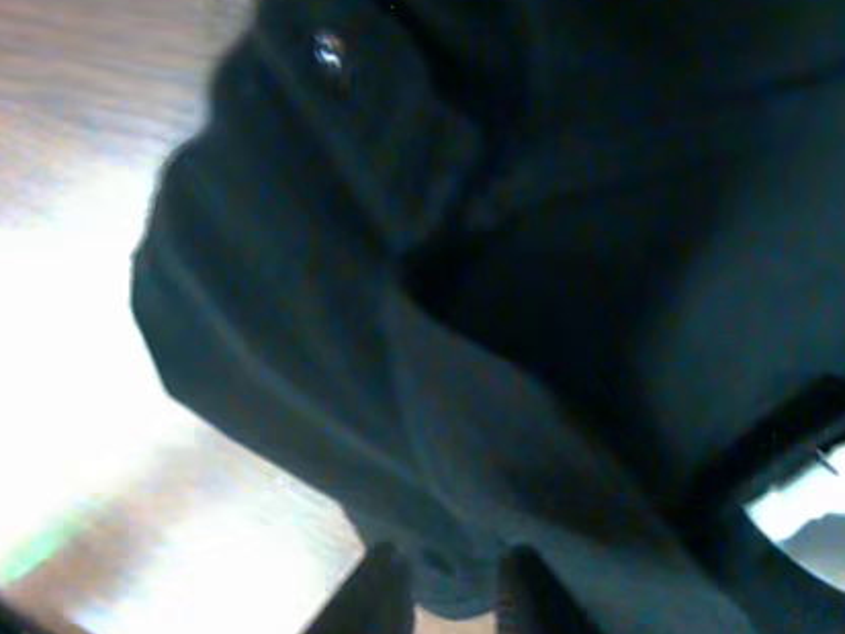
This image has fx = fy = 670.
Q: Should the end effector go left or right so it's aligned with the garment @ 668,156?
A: To line up with the garment @ 668,156, the gripper must shift right.
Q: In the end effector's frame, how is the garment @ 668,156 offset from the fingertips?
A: The hand-frame displacement from the fingertips to the garment @ 668,156 is 3.8 cm right, 5.1 cm up and 4.8 cm forward.
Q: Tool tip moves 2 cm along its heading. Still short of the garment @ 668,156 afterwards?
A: Yes
